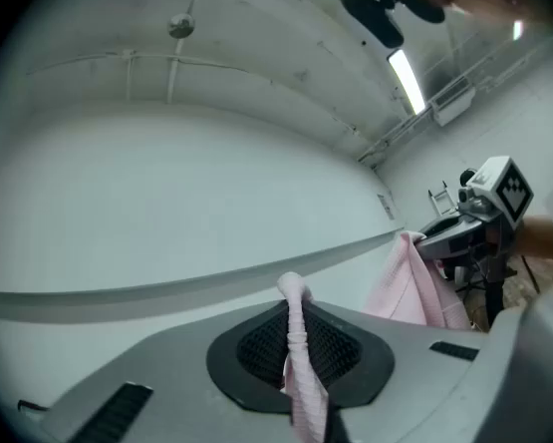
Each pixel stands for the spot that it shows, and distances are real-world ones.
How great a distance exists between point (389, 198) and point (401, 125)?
61.13 inches

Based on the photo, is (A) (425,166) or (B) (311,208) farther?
(A) (425,166)

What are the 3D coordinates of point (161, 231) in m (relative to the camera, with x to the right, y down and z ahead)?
(-0.563, 0.046, 0.655)

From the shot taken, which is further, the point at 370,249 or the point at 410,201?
the point at 410,201

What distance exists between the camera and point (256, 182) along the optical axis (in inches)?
43.45

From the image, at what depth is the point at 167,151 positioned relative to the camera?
2.817 feet

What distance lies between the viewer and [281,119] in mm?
1681

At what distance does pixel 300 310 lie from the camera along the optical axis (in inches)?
3.77

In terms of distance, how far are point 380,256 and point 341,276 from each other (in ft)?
3.364

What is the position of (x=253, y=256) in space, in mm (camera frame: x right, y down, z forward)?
(-129, 196, 821)

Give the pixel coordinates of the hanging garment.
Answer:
[409, 284]

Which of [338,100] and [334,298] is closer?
[334,298]

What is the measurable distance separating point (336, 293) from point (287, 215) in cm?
81.4

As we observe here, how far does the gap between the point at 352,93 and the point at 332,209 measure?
164.3 cm

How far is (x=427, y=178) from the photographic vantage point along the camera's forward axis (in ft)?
7.048

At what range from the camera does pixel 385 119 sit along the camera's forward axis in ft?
6.315

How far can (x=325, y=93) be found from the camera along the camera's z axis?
1.483 meters

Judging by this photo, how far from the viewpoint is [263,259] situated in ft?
2.764
